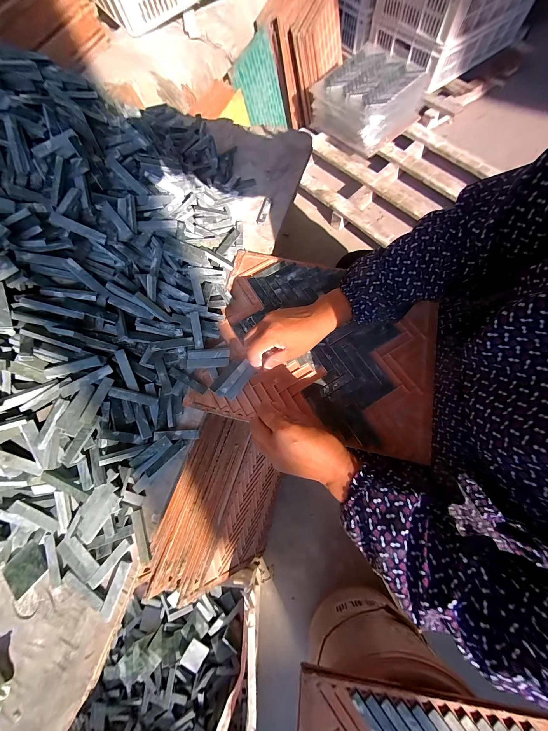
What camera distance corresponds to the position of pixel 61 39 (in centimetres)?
68.2

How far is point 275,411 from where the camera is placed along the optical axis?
0.978ft

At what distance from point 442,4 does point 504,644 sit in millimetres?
1663

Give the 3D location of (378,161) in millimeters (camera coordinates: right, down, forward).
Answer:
(415, -813, 1034)

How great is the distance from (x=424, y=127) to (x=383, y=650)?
1.66 metres

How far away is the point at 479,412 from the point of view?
25.7 centimetres

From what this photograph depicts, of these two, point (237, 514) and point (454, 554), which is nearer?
point (454, 554)

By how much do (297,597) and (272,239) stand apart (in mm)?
828

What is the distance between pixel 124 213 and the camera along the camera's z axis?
14.92 inches

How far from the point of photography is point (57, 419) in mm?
313

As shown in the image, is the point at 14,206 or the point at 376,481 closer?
the point at 376,481

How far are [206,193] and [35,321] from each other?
35.3 centimetres

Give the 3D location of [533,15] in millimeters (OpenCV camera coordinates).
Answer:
(1075, -1448, 1076)

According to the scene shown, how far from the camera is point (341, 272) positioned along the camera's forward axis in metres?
0.45

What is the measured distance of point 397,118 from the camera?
1.00m

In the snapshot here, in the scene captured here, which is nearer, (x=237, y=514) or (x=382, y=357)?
(x=382, y=357)

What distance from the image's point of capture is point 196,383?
1.283 ft

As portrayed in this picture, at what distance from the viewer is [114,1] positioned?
759 millimetres

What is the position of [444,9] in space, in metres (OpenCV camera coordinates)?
(0.588, -1.227, 0.894)

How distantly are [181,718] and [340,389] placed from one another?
73.9 centimetres

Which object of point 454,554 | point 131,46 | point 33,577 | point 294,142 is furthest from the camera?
point 131,46

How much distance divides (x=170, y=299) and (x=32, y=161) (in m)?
0.23

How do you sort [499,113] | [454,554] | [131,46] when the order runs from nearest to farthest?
[454,554] → [131,46] → [499,113]
